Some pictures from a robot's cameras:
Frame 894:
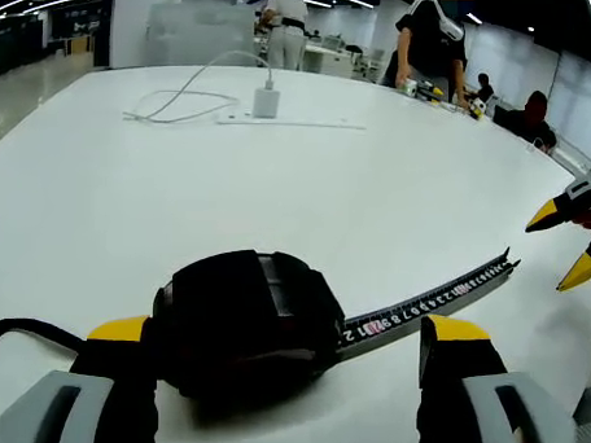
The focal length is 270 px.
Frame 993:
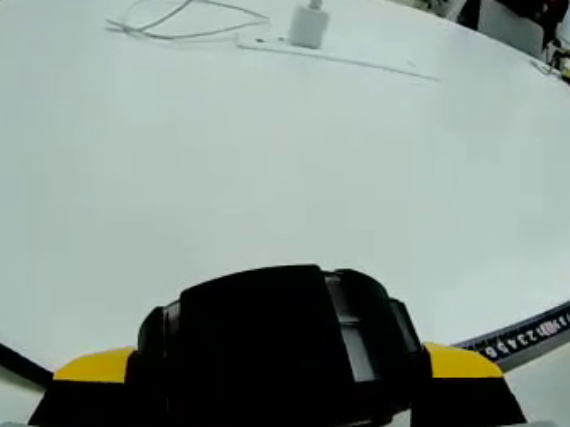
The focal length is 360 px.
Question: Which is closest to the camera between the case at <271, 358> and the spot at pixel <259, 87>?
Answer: the case at <271, 358>

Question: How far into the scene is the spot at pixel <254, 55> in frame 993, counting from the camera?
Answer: 38.4 centimeters

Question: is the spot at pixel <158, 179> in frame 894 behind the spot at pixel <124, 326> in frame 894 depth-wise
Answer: yep

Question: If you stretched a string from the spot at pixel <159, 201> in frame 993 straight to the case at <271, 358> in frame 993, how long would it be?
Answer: 15.3 centimeters

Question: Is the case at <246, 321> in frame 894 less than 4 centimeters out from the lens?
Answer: nope

